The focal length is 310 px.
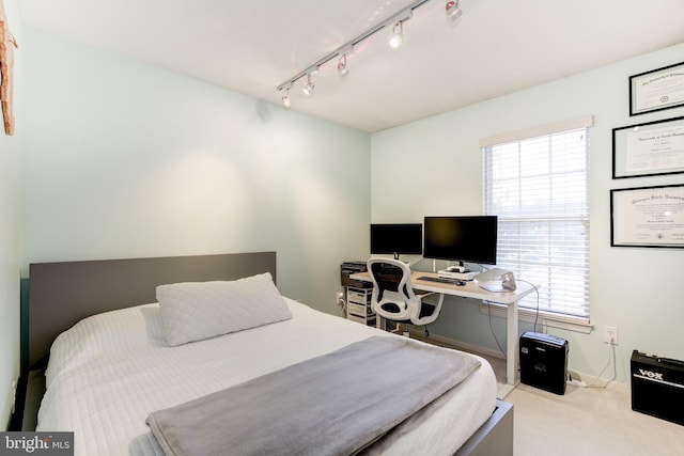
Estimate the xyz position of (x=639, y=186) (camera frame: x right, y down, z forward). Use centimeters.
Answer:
(214, -30, 224)

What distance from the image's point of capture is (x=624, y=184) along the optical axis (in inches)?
90.7

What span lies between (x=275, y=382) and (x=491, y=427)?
93cm

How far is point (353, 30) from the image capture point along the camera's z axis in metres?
1.92

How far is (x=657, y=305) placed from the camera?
7.17 feet

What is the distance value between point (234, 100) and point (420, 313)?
2.54 meters

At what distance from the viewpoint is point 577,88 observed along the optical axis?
8.19 ft

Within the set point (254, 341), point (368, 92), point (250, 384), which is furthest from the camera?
point (368, 92)

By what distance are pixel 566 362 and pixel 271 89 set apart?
3249 millimetres

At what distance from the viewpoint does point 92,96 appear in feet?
6.88

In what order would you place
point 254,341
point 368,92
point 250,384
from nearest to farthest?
point 250,384 < point 254,341 < point 368,92

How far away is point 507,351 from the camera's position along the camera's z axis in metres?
2.67

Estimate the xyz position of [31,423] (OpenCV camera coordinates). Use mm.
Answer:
(-1337, 842, 1338)

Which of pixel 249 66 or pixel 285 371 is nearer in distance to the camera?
pixel 285 371

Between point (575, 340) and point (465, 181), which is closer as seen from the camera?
point (575, 340)

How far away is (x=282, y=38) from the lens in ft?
6.57

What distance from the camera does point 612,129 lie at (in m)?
2.34

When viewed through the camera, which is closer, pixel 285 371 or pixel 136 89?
pixel 285 371

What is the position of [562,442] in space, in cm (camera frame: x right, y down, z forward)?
(127, 124, 179)

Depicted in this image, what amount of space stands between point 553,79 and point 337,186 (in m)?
2.23

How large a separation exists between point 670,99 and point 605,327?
1.68 meters

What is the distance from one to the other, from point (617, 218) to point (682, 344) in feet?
3.01

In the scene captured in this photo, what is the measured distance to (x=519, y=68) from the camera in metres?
2.39
